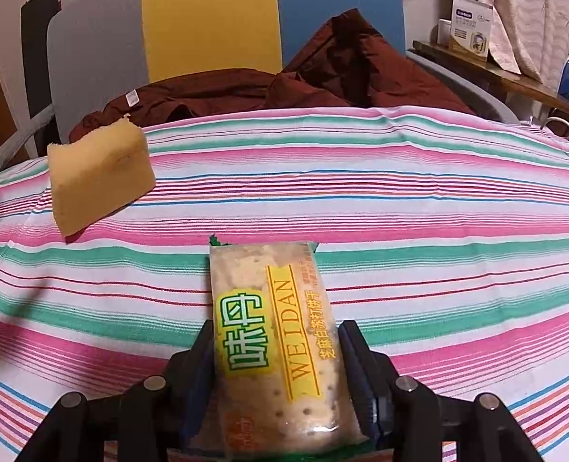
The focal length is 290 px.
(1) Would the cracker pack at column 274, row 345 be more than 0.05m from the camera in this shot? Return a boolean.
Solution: true
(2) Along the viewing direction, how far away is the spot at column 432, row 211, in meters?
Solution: 0.183m
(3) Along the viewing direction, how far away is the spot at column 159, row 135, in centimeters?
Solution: 27.7cm
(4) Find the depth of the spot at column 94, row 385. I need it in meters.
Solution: 0.099m
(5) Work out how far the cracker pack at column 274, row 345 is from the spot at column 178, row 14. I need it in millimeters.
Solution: 861mm
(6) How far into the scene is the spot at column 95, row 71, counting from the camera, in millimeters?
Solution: 646mm
